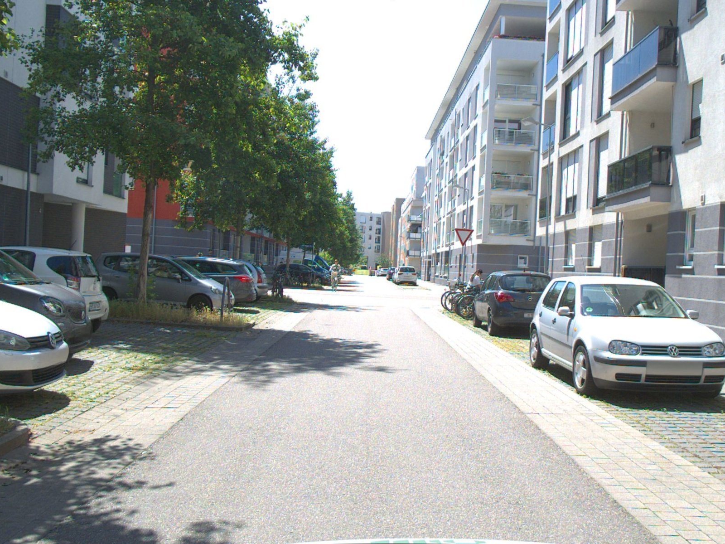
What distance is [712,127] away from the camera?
16009 millimetres

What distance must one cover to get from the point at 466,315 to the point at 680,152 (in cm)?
771

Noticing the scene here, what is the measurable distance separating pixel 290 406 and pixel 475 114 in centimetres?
4818

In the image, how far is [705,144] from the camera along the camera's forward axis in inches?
642

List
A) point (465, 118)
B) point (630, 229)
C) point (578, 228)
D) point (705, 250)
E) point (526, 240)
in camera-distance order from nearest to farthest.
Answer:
point (705, 250)
point (630, 229)
point (578, 228)
point (526, 240)
point (465, 118)

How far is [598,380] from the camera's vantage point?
28.9ft

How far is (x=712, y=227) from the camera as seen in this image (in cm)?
1583

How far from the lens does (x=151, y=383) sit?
9.16 meters

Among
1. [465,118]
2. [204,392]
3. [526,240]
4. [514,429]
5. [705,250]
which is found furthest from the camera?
[465,118]

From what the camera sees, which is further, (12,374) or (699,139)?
(699,139)

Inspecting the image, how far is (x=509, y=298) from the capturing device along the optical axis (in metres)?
16.6

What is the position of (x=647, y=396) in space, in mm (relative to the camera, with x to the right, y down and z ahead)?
(3456, 1441, 8759)

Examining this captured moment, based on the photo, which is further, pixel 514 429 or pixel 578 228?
pixel 578 228

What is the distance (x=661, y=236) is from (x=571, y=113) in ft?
27.5

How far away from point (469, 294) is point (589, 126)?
25.5 feet

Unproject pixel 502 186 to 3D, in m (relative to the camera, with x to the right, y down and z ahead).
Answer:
(9.14, -5.33, 47.40)

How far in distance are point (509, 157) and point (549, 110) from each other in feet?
60.0

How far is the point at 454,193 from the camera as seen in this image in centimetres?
6499

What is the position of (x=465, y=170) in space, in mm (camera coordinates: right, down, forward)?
(8082, -7564, 57115)

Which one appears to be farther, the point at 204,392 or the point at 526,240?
the point at 526,240

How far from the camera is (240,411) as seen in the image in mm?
7489

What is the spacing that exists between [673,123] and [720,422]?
12496 mm

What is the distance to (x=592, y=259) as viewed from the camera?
968 inches
